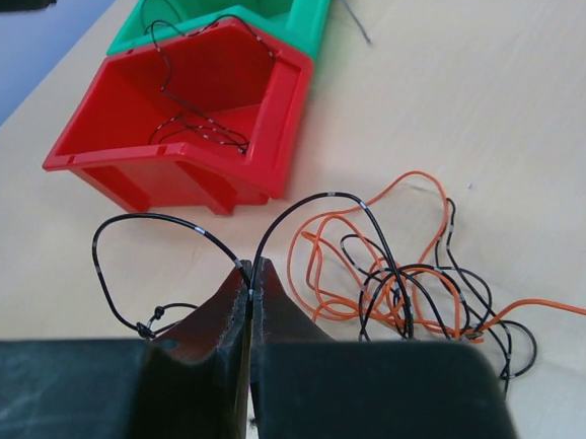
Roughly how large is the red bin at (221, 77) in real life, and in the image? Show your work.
Real size ≈ 16.4 cm
Opposite edges: (147, 209), (241, 22)
Size in pixels = √((241 - 147)² + (209 - 22)²) = 209 px
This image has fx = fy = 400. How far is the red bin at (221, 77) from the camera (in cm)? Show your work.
Distance = focal length · real size / size in pixels = 400 · 16.4 / 209 = 31.4 cm
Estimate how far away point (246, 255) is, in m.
0.27
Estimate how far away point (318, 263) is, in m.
0.24
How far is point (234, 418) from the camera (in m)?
0.06
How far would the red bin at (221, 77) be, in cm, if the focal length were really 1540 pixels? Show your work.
Distance = focal length · real size / size in pixels = 1540 · 16.4 / 209 = 120.8 cm
